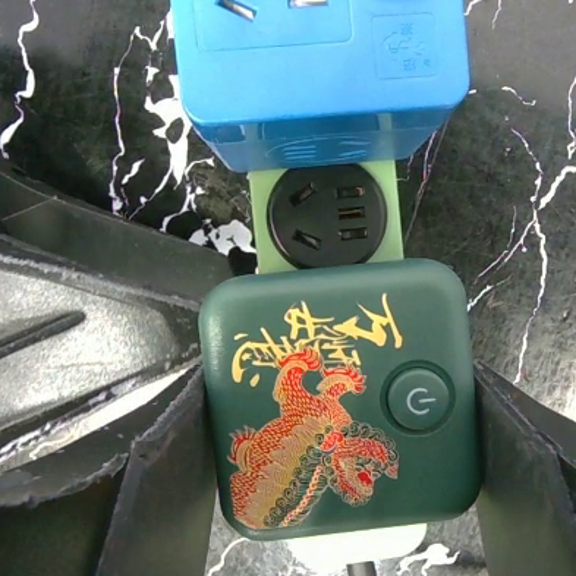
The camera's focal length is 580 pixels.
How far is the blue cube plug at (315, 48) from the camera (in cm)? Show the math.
Actual span: about 5.6 cm
Edges: (178, 58), (465, 38)
Span in the image = sqrt((465 - 178)^2 + (58 - 38)^2) = 288 px
Depth = focal length * actual span / span in the image = 580 * 5.6 / 288 = 11.3 cm
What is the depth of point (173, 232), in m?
0.221
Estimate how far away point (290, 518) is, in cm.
12.0
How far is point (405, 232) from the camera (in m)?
0.217
